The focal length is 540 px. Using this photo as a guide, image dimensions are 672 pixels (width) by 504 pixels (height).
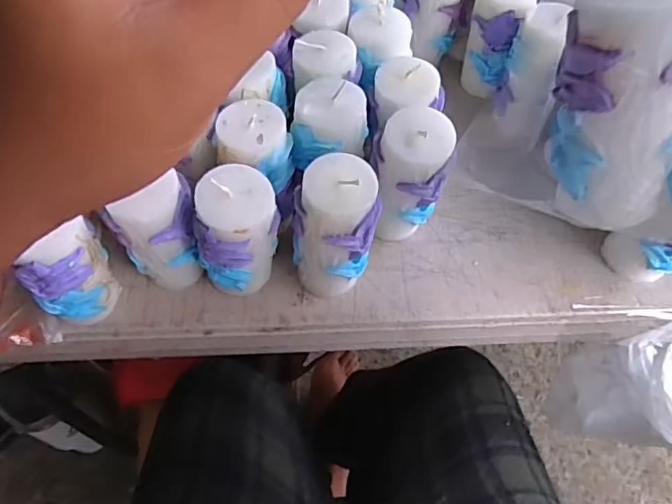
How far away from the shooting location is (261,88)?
37.7 centimetres

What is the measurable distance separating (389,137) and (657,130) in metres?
0.160

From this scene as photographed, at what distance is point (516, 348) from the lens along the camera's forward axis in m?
1.182

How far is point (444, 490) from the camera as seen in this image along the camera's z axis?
0.486 meters

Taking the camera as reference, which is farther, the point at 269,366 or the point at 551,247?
the point at 269,366

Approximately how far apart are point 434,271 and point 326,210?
5.43 inches

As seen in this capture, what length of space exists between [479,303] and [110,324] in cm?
27.5

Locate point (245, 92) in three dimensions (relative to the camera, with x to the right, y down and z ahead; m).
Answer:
(-0.064, -0.112, 0.374)

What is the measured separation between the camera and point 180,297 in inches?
16.06

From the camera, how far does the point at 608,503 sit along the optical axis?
1.034 m

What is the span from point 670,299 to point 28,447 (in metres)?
1.110

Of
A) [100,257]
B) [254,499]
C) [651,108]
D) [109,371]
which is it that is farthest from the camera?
[109,371]

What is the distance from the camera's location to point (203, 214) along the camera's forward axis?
317 millimetres

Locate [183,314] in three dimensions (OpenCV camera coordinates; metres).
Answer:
(-0.113, 0.046, 0.403)

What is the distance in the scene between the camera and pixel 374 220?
1.127 feet

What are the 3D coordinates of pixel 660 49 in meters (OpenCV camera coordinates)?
(0.119, -0.074, 0.197)

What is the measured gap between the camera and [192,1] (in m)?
0.107

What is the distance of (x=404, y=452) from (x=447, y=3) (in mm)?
417

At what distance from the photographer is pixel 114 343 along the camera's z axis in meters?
0.405

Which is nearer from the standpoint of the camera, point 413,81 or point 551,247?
point 413,81

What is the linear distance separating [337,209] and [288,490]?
1.025ft

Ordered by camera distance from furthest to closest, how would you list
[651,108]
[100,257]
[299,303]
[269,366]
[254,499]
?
[269,366], [254,499], [299,303], [100,257], [651,108]

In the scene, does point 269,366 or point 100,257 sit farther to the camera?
point 269,366
